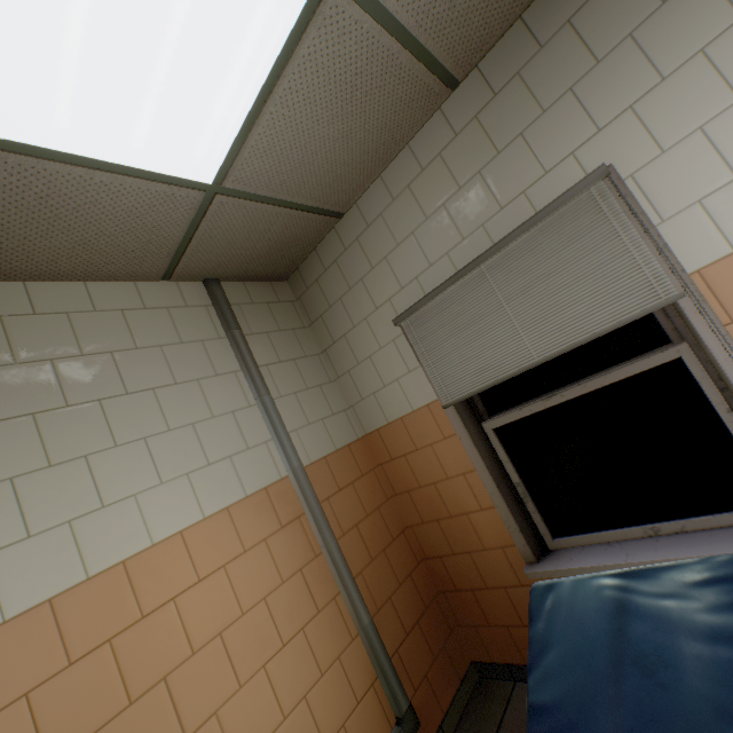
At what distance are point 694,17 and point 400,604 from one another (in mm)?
3268

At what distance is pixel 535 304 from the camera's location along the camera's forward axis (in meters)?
1.87

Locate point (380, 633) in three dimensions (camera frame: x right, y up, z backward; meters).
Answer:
(0.09, -1.64, -2.25)

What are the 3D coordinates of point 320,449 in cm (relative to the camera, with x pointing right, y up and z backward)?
(-32, -58, -256)

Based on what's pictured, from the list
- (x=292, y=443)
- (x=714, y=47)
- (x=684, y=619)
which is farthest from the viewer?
(x=292, y=443)

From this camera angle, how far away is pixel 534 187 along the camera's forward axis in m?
1.85

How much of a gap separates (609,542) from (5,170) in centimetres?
321

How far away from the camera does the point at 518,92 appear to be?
1.82 metres

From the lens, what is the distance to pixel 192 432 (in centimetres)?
204

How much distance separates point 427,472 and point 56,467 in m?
2.04

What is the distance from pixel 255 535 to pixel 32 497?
1.00 meters

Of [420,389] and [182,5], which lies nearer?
[182,5]

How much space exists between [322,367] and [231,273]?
3.15ft

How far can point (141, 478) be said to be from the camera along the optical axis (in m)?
1.78

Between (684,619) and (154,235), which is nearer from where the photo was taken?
(684,619)

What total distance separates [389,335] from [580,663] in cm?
188

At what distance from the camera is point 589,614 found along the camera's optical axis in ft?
4.18

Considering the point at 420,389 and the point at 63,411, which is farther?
the point at 420,389

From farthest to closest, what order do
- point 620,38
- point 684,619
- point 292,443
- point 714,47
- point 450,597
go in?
point 450,597 → point 292,443 → point 620,38 → point 714,47 → point 684,619

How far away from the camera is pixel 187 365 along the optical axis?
219cm

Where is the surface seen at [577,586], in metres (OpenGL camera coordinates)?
(0.80, -0.83, -1.38)

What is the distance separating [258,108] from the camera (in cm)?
157

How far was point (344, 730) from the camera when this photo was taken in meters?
1.88
